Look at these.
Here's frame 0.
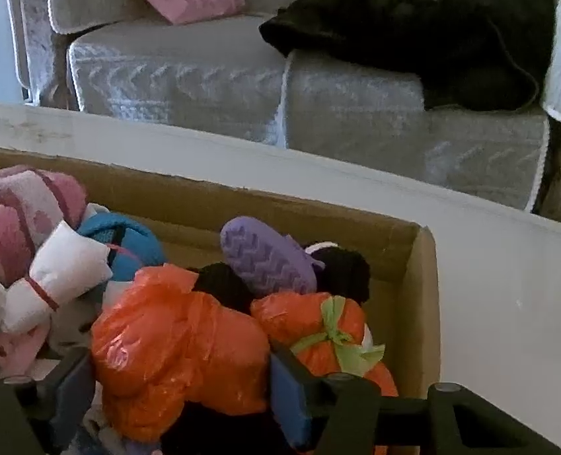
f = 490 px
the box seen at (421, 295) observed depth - 21 centimetres.
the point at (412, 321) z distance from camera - 21 centimetres.
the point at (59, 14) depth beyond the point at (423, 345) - 94 centimetres.
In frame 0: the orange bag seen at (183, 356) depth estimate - 13 centimetres.
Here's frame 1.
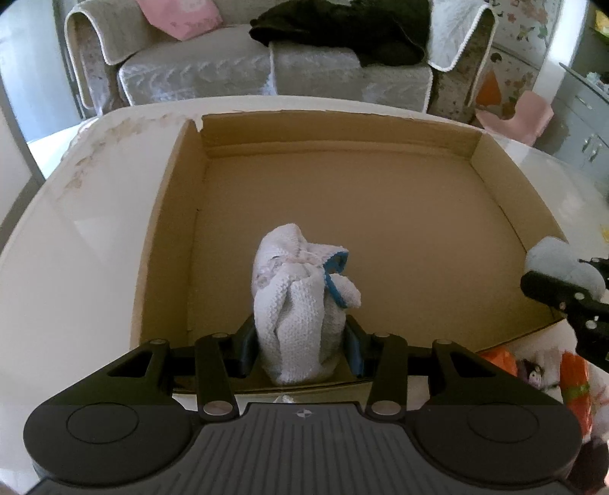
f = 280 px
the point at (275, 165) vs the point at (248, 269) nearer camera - The point at (248, 269).
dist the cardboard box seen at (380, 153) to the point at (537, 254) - 19 centimetres.
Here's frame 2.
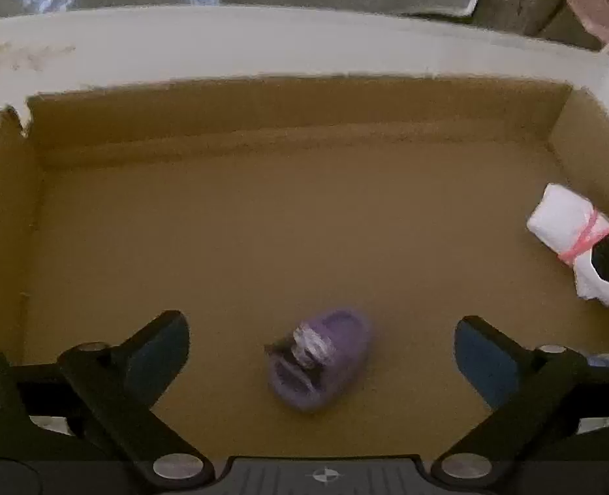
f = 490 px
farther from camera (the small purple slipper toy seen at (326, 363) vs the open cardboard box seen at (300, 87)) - The open cardboard box.
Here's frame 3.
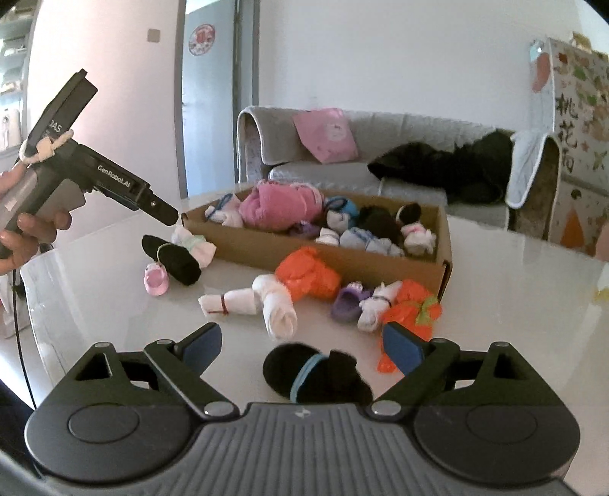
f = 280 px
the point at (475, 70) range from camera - 123 centimetres.
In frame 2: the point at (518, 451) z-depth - 6 centimetres.
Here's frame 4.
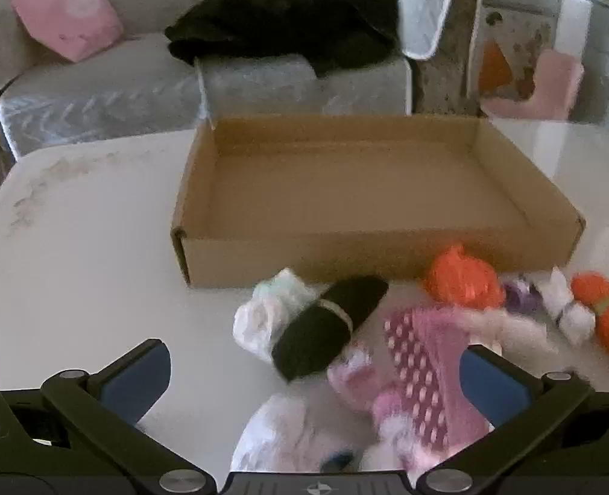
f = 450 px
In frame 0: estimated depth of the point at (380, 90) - 99 centimetres.
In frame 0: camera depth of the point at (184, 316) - 14 centimetres.
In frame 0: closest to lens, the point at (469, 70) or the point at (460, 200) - The point at (460, 200).
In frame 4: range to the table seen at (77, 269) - 34 centimetres.
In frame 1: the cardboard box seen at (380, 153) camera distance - 28 centimetres.
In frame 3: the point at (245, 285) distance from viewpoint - 29 centimetres.
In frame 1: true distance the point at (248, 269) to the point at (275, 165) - 11 centimetres.
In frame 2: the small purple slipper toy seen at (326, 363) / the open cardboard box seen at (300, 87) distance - 14 centimetres.
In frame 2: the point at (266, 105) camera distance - 24 centimetres.
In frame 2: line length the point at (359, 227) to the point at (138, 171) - 12 centimetres.
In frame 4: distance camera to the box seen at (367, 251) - 31 centimetres.
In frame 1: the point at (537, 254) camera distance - 14 centimetres.
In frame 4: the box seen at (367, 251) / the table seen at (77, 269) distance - 24 centimetres.
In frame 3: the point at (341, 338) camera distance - 21 centimetres.
